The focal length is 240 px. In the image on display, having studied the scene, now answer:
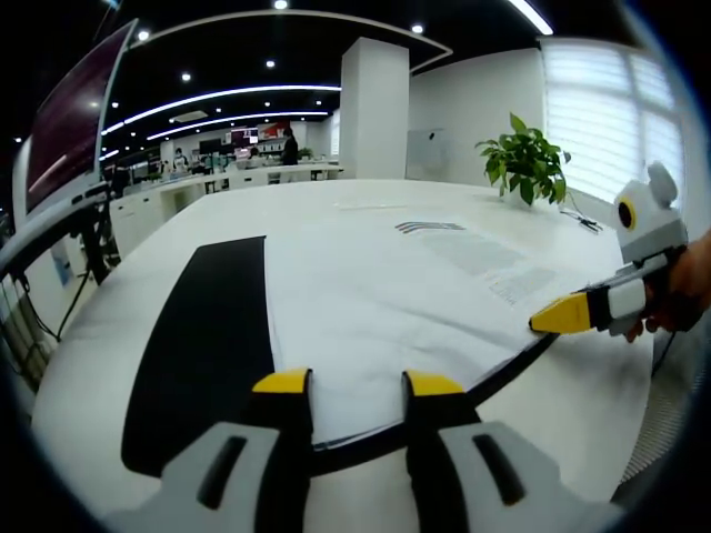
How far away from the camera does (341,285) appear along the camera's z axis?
0.204m

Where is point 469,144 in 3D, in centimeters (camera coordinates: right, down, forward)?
(144.6, -157.8, 249.4)

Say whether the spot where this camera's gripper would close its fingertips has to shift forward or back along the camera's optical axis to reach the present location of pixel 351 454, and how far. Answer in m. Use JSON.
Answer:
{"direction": "back", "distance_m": 0.035}

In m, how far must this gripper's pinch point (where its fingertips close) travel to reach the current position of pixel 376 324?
0.046

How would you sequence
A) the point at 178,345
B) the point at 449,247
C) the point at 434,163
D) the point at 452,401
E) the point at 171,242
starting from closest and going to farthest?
the point at 452,401
the point at 178,345
the point at 449,247
the point at 171,242
the point at 434,163

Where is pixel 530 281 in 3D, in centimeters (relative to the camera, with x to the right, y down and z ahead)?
(18.5, 1.6, 20.0)

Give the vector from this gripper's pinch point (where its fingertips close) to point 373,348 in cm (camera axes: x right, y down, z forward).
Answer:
(0.6, -0.8, 2.2)

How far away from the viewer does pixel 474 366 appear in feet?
0.383

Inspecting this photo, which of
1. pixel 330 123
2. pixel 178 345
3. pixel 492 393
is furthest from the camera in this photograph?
pixel 330 123

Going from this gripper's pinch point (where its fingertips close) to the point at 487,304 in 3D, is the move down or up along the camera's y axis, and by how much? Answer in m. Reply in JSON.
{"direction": "up", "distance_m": 0.027}

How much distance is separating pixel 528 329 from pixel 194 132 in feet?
26.299

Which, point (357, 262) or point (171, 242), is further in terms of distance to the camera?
point (171, 242)

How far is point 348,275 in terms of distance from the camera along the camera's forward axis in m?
0.219

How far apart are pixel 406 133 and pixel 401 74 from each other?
34.25 inches

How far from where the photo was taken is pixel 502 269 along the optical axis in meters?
0.226

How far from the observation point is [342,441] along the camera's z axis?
85mm

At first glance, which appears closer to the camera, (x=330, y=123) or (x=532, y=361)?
(x=532, y=361)

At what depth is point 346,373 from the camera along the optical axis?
121mm

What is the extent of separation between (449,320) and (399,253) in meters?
0.118

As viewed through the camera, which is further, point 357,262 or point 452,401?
point 357,262

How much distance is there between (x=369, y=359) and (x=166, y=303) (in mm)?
199

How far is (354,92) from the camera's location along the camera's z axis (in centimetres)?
229.9

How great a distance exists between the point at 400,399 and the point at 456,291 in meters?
0.115

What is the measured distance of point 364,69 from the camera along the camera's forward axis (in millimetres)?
2101

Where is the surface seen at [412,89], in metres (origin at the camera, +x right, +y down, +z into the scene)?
(0.973, -3.155, 3.207)

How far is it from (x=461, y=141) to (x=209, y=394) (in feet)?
11.126

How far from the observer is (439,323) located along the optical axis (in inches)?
6.07
